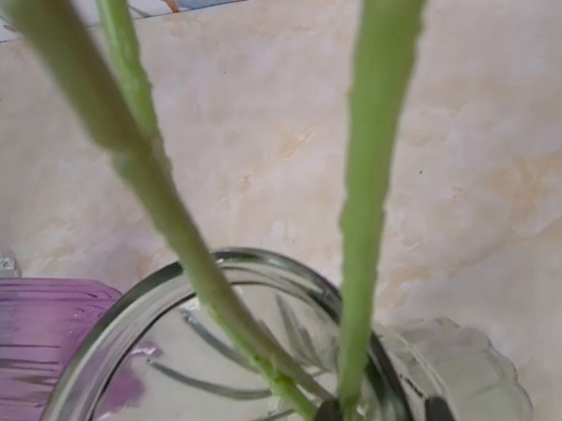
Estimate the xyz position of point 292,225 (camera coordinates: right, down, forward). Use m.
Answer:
(0.012, 0.010, 0.369)

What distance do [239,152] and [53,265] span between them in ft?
0.710

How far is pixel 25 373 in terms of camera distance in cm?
36.2

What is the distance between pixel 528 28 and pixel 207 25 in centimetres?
32.0

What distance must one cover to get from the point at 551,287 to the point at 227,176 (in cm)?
27.2

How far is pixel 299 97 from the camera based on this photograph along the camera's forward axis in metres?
0.401

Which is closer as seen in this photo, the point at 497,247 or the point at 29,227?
the point at 497,247

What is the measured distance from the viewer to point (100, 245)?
1.573 ft

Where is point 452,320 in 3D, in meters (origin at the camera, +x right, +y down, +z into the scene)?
(0.109, 0.064, 0.282)

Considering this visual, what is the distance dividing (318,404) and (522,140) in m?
0.239

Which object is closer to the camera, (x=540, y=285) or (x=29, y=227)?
(x=540, y=285)

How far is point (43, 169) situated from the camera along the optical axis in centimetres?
56.5

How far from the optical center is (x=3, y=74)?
0.677 meters

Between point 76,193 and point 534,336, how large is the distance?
1.460ft

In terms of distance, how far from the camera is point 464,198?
29.7 cm

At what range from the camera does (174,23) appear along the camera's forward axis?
524 millimetres

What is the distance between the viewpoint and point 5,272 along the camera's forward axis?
1.772 ft

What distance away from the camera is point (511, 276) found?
0.879 feet

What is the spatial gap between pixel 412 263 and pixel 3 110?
1.828 ft

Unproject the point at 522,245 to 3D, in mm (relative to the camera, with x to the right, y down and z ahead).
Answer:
(151, 21, 268)
